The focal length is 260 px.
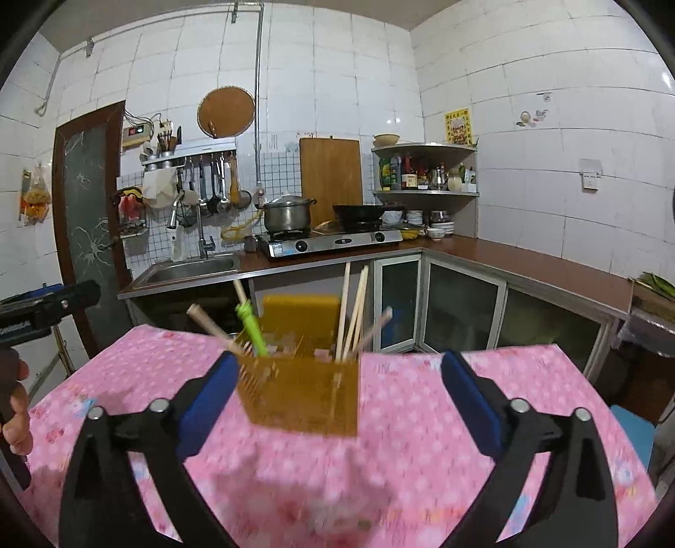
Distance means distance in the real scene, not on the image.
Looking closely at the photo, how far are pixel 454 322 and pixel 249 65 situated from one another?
80.13 inches

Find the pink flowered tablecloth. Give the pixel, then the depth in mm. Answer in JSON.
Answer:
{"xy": [405, 405], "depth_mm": 338}

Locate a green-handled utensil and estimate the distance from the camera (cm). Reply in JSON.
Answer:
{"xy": [251, 327], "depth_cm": 31.8}

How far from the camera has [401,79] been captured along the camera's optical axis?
1658 millimetres

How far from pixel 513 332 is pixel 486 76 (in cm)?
162.7

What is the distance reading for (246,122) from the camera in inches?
52.12

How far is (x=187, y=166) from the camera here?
1.24 m

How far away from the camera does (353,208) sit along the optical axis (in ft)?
4.44

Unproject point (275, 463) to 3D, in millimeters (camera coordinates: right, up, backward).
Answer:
(-76, -224, -248)

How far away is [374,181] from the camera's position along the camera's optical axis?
180.2cm

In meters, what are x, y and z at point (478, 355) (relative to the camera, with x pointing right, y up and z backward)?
(0.267, -0.150, -0.428)

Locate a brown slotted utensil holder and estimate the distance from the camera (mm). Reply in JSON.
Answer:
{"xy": [301, 390], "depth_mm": 273}

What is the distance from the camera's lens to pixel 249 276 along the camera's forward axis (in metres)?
1.04

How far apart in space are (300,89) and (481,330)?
1810 millimetres

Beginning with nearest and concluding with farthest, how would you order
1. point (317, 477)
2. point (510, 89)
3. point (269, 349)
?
point (317, 477) → point (269, 349) → point (510, 89)

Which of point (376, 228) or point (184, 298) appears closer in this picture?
point (184, 298)

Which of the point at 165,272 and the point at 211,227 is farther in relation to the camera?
the point at 211,227

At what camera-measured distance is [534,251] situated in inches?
47.90

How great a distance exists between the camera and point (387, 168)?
172.6cm

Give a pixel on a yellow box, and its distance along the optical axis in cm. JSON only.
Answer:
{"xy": [302, 314], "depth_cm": 32.8}

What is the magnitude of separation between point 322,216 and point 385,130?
847mm
